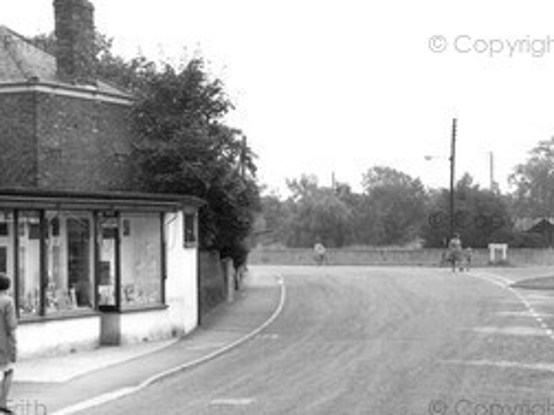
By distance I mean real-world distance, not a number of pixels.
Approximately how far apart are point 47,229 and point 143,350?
3141 mm

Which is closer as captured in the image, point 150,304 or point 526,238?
point 150,304

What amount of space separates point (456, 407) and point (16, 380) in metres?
7.22

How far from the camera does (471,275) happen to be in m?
53.1

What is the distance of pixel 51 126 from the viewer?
30.9 metres

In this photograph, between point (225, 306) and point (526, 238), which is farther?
point (526, 238)

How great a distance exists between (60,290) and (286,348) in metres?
4.75

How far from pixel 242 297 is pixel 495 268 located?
25.4 meters

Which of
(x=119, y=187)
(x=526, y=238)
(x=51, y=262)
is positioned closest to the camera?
(x=51, y=262)

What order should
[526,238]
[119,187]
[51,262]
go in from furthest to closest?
[526,238]
[119,187]
[51,262]

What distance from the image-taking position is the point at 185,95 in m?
33.6

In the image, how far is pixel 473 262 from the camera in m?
68.1

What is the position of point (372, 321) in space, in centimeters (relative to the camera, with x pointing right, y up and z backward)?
(242, -289, -3112)

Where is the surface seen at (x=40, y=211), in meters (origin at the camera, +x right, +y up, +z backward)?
(-4.61, -0.09, -24.01)

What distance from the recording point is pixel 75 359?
2307cm

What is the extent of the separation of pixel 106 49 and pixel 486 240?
103ft

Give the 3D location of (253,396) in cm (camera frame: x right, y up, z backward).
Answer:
(-34, -275, -1788)

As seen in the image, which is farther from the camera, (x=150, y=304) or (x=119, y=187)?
(x=119, y=187)

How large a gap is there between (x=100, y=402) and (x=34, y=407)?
1049mm

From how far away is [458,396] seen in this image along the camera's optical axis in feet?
59.1

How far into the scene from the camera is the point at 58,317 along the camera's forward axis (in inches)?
947

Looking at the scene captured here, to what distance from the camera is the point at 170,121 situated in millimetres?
33303

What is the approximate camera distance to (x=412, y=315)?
108 feet
